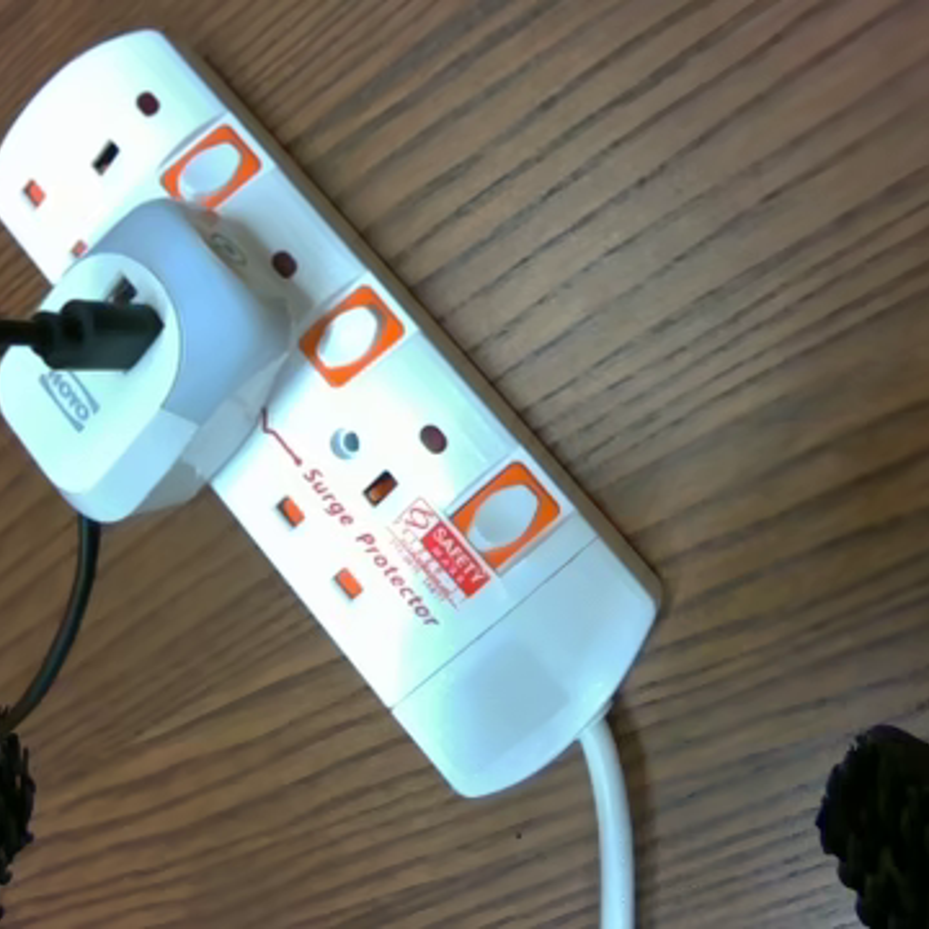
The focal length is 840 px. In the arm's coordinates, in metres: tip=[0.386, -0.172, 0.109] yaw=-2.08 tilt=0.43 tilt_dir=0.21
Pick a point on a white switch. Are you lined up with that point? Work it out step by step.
White switch: at (501, 519)
Where the gripper would land: (572, 576)
Offset right in the image ~ -0.016 m
Offset up in the image ~ 0.012 m
Image right, in the arm's axes = (cos(yaw), sin(yaw)) = (cos(-2.08), sin(-2.08)) = (-0.487, -0.873)
Image up, in the arm's axes = (-sin(yaw), cos(yaw)) = (0.873, -0.487)
Move = offset right * image right + offset up * image up = -0.016 * (-0.487, -0.873) + 0.012 * (0.873, -0.487) = (0.018, 0.008) m
Goal = tip + move = (0.386, -0.172) + (0.018, 0.008) = (0.404, -0.164) m
Length of the move = sqrt(0.018**2 + 0.008**2) = 0.01970 m
Lined up (within 0.02 m)? 0.01970 < 0.02, so yes
